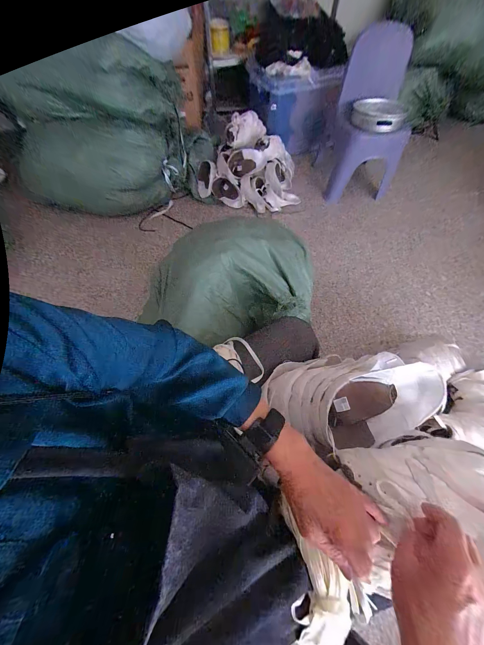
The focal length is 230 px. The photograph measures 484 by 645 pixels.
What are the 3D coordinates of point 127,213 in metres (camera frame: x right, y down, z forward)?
(-0.667, -0.631, 1.337)

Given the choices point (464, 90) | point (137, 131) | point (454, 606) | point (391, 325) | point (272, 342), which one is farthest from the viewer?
point (464, 90)

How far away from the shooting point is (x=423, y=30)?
1198 mm

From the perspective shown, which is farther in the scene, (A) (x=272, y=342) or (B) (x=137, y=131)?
(B) (x=137, y=131)

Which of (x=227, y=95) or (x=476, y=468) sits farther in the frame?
(x=227, y=95)

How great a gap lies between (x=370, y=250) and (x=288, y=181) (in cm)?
63.9

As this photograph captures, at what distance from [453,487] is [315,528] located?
21.1 cm

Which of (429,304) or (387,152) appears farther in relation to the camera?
(387,152)

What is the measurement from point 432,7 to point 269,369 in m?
1.987

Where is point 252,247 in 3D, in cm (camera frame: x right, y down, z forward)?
(3.0, -21.3, 65.6)

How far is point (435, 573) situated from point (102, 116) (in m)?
1.815

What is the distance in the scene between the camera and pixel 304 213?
1.268 metres

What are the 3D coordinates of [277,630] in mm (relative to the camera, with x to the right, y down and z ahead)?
(46, 392, 293)

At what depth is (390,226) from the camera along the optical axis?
1.240 m

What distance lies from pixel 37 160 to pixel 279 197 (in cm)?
136.9

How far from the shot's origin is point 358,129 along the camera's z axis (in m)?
1.189

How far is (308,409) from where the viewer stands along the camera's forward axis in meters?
0.411

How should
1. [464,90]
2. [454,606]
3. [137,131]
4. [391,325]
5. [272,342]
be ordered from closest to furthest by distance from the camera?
[454,606] < [272,342] < [391,325] < [137,131] < [464,90]

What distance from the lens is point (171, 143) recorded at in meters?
1.336

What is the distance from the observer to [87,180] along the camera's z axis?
49.55 inches

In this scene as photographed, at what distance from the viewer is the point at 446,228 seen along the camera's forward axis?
1.251m

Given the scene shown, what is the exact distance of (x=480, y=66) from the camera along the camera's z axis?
139.9cm

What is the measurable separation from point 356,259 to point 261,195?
2.028 feet
